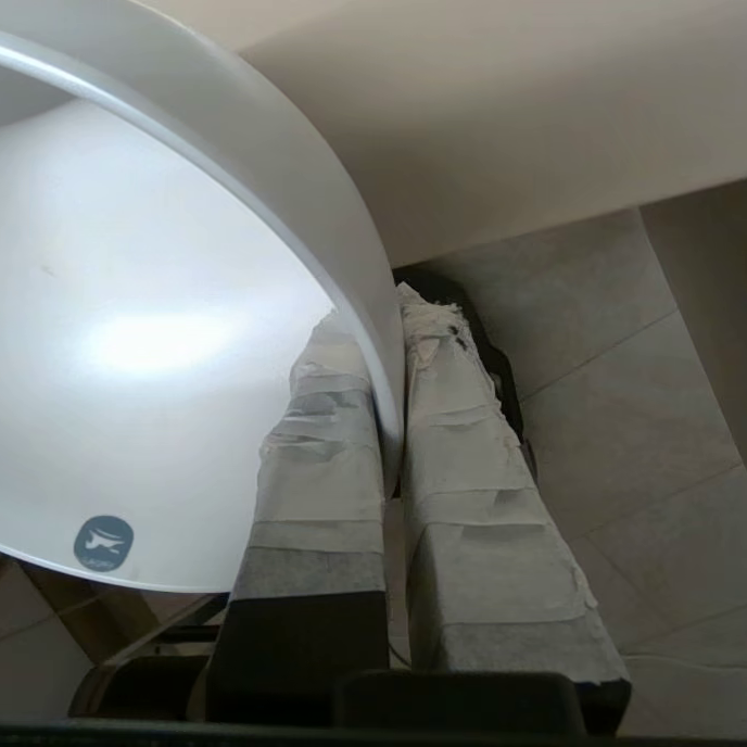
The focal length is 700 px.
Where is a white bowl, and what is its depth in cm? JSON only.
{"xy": [8, 232], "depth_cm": 14.2}
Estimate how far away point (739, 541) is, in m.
1.33
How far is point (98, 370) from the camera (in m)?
0.16
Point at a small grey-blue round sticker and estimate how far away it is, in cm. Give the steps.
Position in the image: (104, 536)
Edge pixels: (89, 568), (117, 517)
Size in the image = √((117 − 89)² + (568 − 517)²) = 58 px
Real size ≈ 1.3 cm
Depth = focal length × real size / size in the image = 700 × 1.3 / 58 = 15.7 cm
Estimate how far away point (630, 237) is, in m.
1.12
